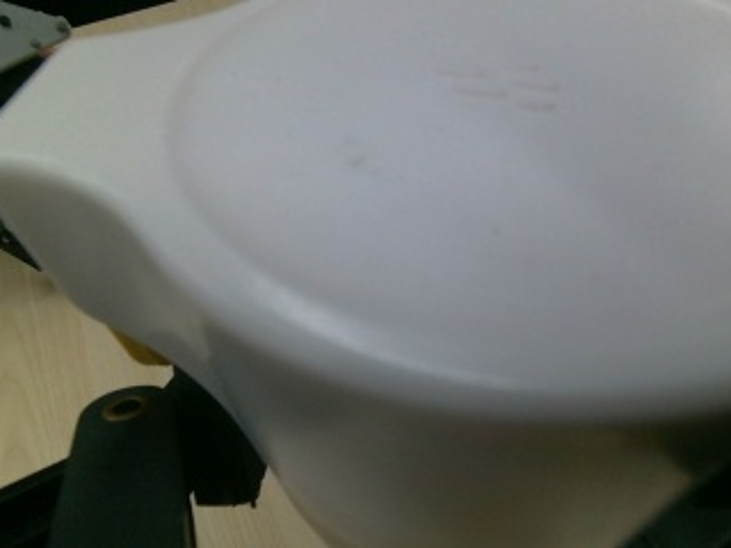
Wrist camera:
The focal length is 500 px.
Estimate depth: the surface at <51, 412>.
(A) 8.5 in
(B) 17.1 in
A

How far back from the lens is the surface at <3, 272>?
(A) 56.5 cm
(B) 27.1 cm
B

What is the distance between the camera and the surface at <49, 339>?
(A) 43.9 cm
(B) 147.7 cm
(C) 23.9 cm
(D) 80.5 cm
C

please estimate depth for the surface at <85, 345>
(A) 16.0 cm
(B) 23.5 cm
B

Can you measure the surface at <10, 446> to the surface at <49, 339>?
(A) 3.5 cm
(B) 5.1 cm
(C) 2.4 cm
B

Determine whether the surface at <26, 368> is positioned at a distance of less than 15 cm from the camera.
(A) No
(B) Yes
A

